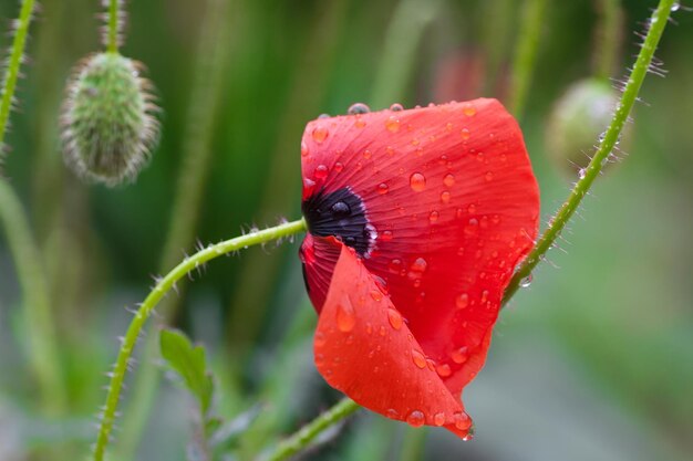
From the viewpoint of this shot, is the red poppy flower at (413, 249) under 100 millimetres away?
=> Nope
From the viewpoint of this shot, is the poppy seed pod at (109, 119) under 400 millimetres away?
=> Yep
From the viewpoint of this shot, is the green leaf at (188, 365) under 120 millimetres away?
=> Nope
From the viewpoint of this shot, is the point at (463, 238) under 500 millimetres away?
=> Yep
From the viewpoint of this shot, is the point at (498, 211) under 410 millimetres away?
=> Yep
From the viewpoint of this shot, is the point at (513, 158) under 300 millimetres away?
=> Yep
